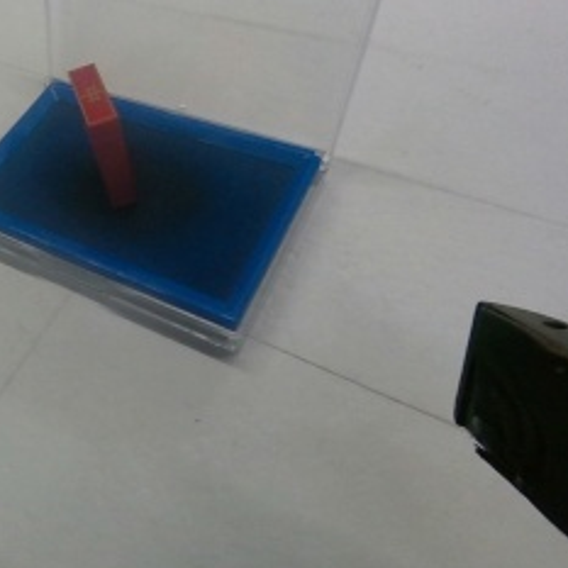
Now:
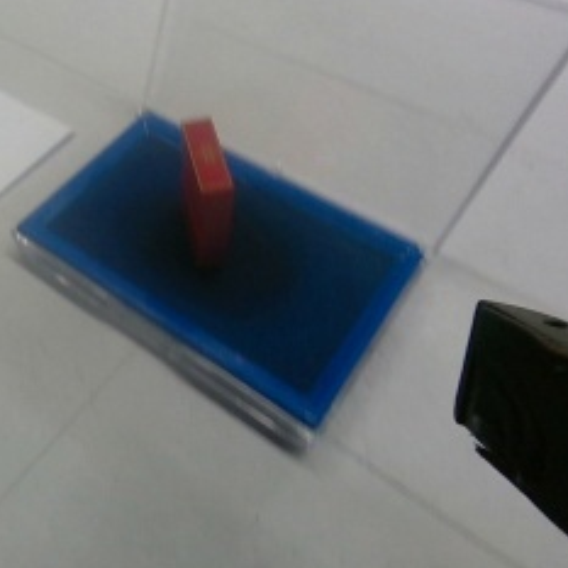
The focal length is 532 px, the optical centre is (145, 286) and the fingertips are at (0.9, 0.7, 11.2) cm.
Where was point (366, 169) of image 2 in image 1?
[263, 94]
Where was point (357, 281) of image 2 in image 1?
[262, 193]
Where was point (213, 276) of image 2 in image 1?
[129, 213]
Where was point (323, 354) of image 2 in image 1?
[236, 263]
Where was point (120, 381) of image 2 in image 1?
[58, 325]
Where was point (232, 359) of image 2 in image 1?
[156, 284]
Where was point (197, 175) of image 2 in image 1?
[85, 115]
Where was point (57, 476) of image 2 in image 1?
[10, 419]
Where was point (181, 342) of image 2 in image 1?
[108, 278]
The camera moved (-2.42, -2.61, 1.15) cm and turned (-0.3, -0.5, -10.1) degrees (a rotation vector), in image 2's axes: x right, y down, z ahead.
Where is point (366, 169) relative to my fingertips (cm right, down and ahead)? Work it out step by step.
In image 1: (263, 94)
Lens distortion: small
Without the rotation = (263, 94) rotated by (0.3, 0.5, 10.1) degrees = (300, 115)
Parallax in x = 300 - 366 = -66 px
Pixels from centre = 300 - 145 = 155 px
Depth = (focal length × move right - pixels from centre × move ahead) / parallax = (532 × (-2.42) - 155 × 1.15) / (-66) = (-1287.44 - 178.25) / (-66) = -1465.69 / (-66) = 22.2 cm
Right of the camera ≈ 9.4 cm
Down from the camera ≈ -5.0 cm
Offset = (right, down, depth) - fingertips = (9.4, -5.0, 22.2) - (0.9, 0.7, 11.2) = (8.5, -5.7, 11.0) cm
Would the fingertips close on that exact spot? no
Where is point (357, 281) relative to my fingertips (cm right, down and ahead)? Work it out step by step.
In image 1: (262, 193)
Lens distortion: small
Without the rotation = (262, 193) rotated by (0.3, 0.5, 10.1) degrees = (282, 212)
Parallax in x = 282 - 357 = -75 px
Pixels from centre = 282 - 145 = 137 px
Depth = (focal length × move right - pixels from centre × move ahead) / parallax = (532 × (-2.42) - 137 × 1.15) / (-75) = (-1287.44 - 157.55) / (-75) = -1444.99 / (-75) = 19.3 cm
Right of the camera = (x - centre x) × depth / focal length = (357 - 145) × 19.3 / 532 = 7.7 cm
Down from the camera = (y - centre y) × depth / focal length = (281 - 286) × 19.3 / 532 = -0.2 cm
Offset = (right, down, depth) - fingertips = (7.7, -0.2, 19.3) - (0.9, 0.7, 11.2) = (6.8, -0.9, 8.1) cm
Would the fingertips close on that exact spot? no
